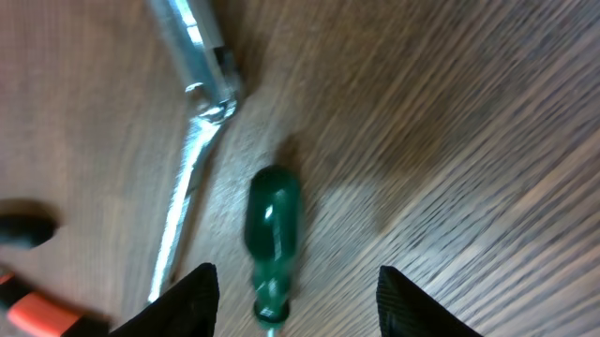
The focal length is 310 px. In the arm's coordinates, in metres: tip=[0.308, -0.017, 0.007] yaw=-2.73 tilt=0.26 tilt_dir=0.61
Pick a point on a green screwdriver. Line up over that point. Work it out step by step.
Green screwdriver: pixel (274, 212)
Going straight down, the gripper lands at: (312, 234)
Gap right in the picture ≈ -0.008 m
Gap up in the picture ≈ 0.019 m
Picture right, in the arm's axes = (cos(yaw), sin(yaw)) = (cos(-2.73), sin(-2.73)) = (-0.916, -0.400)
Picture up, in the arm's axes = (-sin(yaw), cos(yaw)) = (0.400, -0.916)
Move = gap right · picture right + gap up · picture up = -0.008 · (-0.916, -0.400) + 0.019 · (0.400, -0.916) = (0.015, -0.014) m
New position = tip + move = (0.308, -0.017) + (0.015, -0.014) = (0.323, -0.031) m
Distance to move = √(0.015² + (-0.014)²) = 0.021 m
Lined up before moving (within 0.02 m)? 0.021 ≥ 0.02, so no
